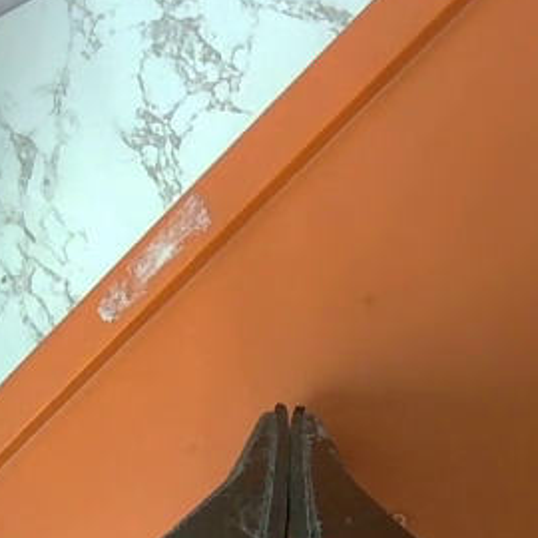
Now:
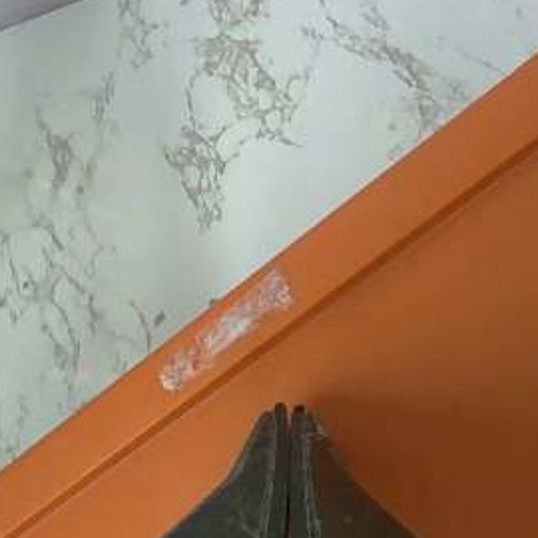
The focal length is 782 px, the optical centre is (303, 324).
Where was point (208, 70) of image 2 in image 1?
[156, 52]
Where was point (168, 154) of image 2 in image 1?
[126, 137]
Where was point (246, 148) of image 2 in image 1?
[198, 121]
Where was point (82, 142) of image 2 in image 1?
[44, 136]
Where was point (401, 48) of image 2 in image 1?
[336, 6]
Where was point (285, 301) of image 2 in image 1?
[204, 222]
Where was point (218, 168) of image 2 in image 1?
[174, 144]
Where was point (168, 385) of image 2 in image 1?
[106, 317]
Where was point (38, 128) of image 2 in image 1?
[1, 128]
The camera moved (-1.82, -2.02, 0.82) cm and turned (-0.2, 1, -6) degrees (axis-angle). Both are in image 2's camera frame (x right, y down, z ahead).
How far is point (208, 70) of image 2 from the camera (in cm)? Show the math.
Same point in image 1: (156, 52)
Lens distortion: small
With the camera's turn undone = (156, 52) rotated by (0.2, -1, 6) degrees = (171, 33)
Parallax in x = 171 - 208 = -37 px
Pixels from centre = 171 - 303 = -132 px
Depth = (focal length * move right - pixels from centre * move ahead) / parallax = (782 * (-1.82) - (-132) * 0.82) / (-37) = (-1423.24 - (-108.24)) / (-37) = -1315 / (-37) = 35.5 cm
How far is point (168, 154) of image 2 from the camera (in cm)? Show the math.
Same point in image 1: (126, 137)
Lens distortion: small
With the camera's turn undone = (126, 137) rotated by (0.2, -1, 6) degrees = (132, 115)
Parallax in y = 115 - 154 = -39 px
Pixels from centre = 115 - 324 = -209 px
Depth = (focal length * move down - pixels from centre * move ahead) / parallax = (782 * (-2.02) - (-209) * 0.82) / (-39) = (-1579.64 - (-171.38)) / (-39) = -1408.26 / (-39) = 36.1 cm
